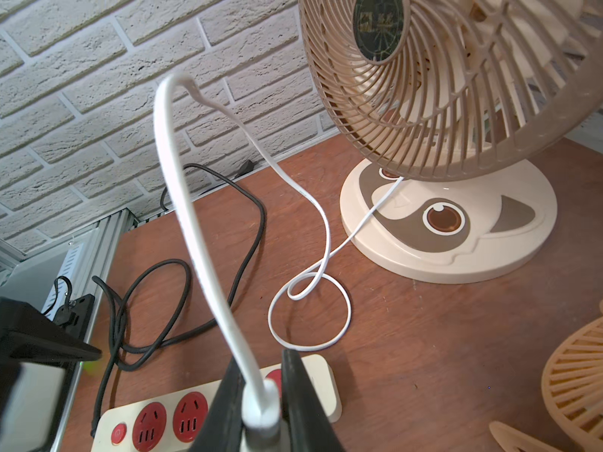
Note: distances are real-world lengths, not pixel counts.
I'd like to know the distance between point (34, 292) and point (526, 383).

About 74.7 centimetres

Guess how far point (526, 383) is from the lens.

About 22.5 centimetres

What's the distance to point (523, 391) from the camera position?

About 22.2 centimetres

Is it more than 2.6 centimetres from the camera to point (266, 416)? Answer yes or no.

Yes

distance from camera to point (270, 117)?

About 50.4 centimetres

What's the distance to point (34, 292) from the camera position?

About 44.7 centimetres

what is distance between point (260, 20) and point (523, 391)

About 51.9 centimetres

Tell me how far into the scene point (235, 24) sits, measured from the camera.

About 39.2 centimetres

